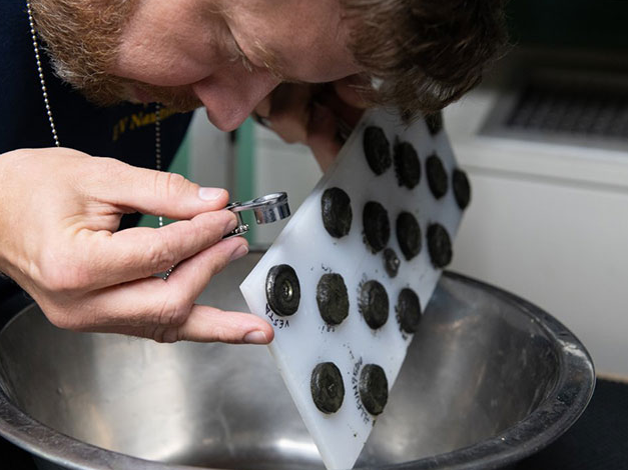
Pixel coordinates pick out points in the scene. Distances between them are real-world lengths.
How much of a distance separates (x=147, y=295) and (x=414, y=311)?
0.29 meters

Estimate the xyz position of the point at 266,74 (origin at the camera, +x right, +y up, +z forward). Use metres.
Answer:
(-0.04, 0.12, 0.64)

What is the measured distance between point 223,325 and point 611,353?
0.93m

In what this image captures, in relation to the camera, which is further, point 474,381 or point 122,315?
point 474,381

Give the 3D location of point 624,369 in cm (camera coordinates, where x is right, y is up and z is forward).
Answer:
(47, -20, 128)

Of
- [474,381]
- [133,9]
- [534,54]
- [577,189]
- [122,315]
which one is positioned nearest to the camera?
[122,315]

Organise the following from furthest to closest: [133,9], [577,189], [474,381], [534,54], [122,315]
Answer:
[534,54]
[577,189]
[474,381]
[133,9]
[122,315]

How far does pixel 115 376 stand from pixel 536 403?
36 centimetres

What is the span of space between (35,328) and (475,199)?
0.78 m

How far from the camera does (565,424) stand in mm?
526

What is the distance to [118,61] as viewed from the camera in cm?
64

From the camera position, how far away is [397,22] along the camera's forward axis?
0.52 metres

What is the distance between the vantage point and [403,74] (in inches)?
22.4

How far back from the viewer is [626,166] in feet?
3.89

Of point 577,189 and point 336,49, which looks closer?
point 336,49

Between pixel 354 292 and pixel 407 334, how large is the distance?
0.09 m

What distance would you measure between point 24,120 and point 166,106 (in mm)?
130

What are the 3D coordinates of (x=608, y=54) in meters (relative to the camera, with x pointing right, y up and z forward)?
(0.50, 0.31, 1.45)

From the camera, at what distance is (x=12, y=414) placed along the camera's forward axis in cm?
50

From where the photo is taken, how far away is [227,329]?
52 centimetres

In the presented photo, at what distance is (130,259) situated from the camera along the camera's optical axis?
0.47 meters

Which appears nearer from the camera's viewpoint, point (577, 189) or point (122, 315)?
point (122, 315)

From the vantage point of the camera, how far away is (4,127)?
713mm
